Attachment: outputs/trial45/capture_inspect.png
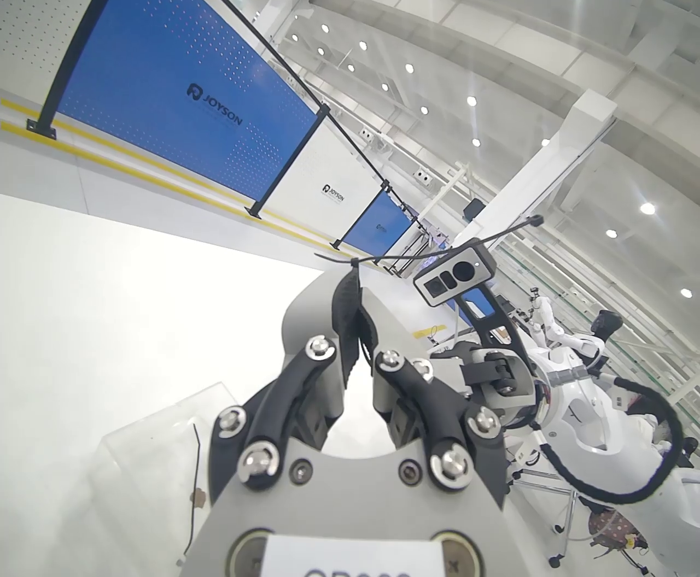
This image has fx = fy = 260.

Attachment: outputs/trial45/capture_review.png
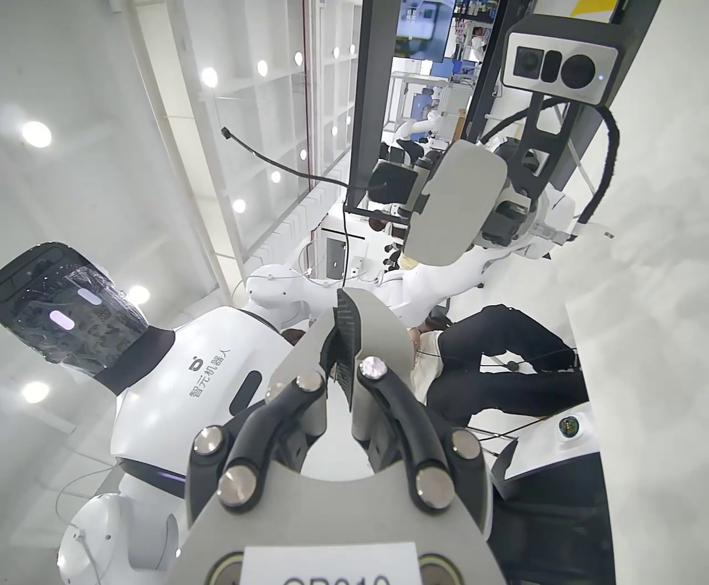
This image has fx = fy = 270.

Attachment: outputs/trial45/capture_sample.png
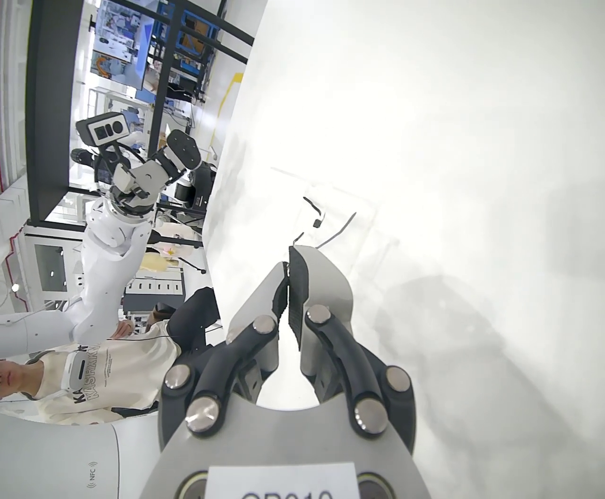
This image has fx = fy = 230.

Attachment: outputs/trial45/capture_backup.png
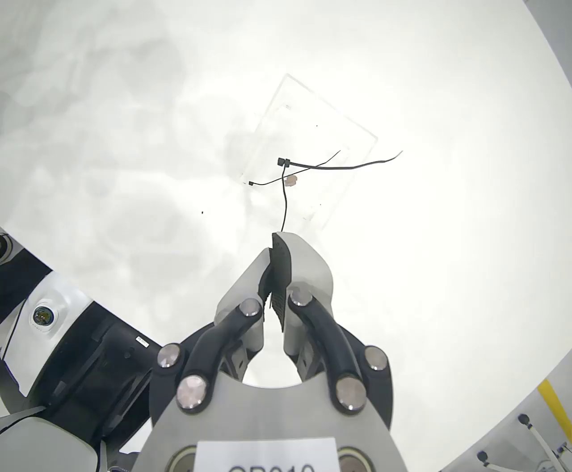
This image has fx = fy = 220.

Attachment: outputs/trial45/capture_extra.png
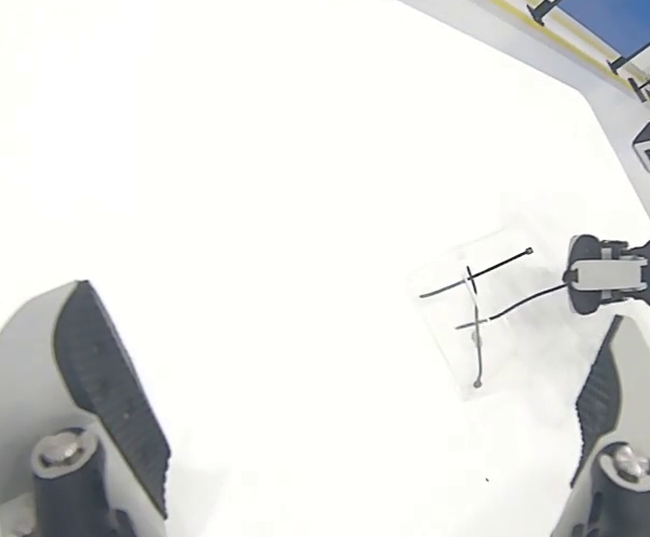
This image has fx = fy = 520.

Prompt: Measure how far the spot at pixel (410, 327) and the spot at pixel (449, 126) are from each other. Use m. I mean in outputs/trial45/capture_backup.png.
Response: 0.25

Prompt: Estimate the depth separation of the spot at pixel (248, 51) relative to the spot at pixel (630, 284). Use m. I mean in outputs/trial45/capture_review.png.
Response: 2.47

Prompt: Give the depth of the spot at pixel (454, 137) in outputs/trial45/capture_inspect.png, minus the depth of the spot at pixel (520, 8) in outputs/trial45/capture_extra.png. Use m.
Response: 1.56

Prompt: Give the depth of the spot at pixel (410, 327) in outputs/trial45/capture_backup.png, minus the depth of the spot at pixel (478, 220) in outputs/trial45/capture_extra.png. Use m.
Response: -0.16

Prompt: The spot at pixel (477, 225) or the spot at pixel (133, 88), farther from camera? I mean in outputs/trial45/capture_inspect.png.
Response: spot at pixel (477, 225)

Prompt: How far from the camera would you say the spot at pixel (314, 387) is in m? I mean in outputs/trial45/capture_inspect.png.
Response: 0.08

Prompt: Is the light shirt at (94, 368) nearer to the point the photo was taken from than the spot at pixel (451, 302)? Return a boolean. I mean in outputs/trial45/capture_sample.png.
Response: false

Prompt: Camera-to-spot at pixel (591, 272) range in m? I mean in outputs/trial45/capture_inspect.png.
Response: 4.35

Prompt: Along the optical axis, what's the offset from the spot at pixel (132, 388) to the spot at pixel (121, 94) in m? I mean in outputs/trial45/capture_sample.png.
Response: 2.11

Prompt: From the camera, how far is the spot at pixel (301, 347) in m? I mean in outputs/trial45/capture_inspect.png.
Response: 0.10

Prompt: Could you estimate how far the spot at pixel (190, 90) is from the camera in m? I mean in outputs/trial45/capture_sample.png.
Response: 3.21

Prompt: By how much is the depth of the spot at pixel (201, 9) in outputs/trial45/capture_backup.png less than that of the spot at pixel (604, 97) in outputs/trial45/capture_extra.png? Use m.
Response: 3.44

